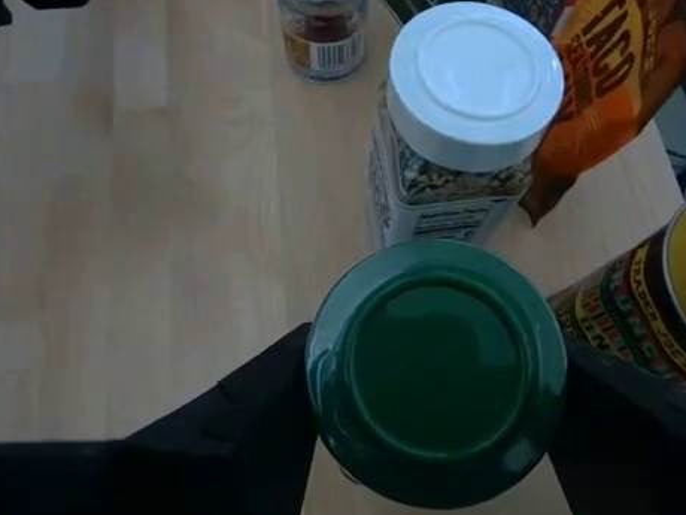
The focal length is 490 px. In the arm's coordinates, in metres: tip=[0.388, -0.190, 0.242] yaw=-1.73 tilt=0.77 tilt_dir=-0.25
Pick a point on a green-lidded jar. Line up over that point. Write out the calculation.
Green-lidded jar: pixel (437, 347)
Spot straight below the gripper: (427, 338)
Error right in the picture ≈ -0.004 m
Error up in the picture ≈ -0.008 m
Picture right, in the arm's axes = (cos(yaw), sin(yaw)) = (cos(-1.73), sin(-1.73)) = (-0.159, -0.987)
Picture up, in the arm's axes = (-sin(yaw), cos(yaw)) = (0.987, -0.159)
Move = error right · picture right + error up · picture up = -0.004 · (-0.159, -0.987) + (-0.008) · (0.987, -0.159) = (-0.007, 0.005) m
New position = tip + move = (0.388, -0.190) + (-0.007, 0.005) = (0.381, -0.185) m
Distance to move = √((-0.007)² + 0.005²) = 0.009 m
Lined up already (within 0.02 m)? 0.009 < 0.02, so yes
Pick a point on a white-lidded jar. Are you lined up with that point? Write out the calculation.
White-lidded jar: pixel (470, 93)
Spot straight below the gripper: (427, 338)
Error right in the picture ≈ 0.010 m
Error up in the picture ≈ 0.059 m
Picture right, in the arm's axes = (cos(yaw), sin(yaw)) = (cos(-1.73), sin(-1.73)) = (-0.159, -0.987)
Picture up, in the arm's axes = (-sin(yaw), cos(yaw)) = (0.987, -0.159)
Move = error right · picture right + error up · picture up = 0.010 · (-0.159, -0.987) + 0.059 · (0.987, -0.159) = (0.057, -0.019) m
New position = tip + move = (0.388, -0.190) + (0.057, -0.019) = (0.445, -0.209) m
Distance to move = √(0.057² + (-0.019)²) = 0.060 m
Lined up (within 0.02 m)? 0.060 ≥ 0.02, so no
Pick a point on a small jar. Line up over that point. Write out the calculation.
Small jar: pixel (321, 9)
Spot straight below the gripper: (427, 338)
Error right in the picture ≈ -0.033 m
Error up in the picture ≈ 0.150 m
Picture right, in the arm's axes = (cos(yaw), sin(yaw)) = (cos(-1.73), sin(-1.73)) = (-0.159, -0.987)
Picture up, in the arm's axes = (-sin(yaw), cos(yaw)) = (0.987, -0.159)
Move = error right · picture right + error up · picture up = -0.033 · (-0.159, -0.987) + 0.150 · (0.987, -0.159) = (0.153, 0.009) m
New position = tip + move = (0.388, -0.190) + (0.153, 0.009) = (0.541, -0.181) m
Distance to move = √(0.153² + 0.009²) = 0.153 m
Lined up already (within 0.02 m)? 0.153 ≥ 0.02, so no
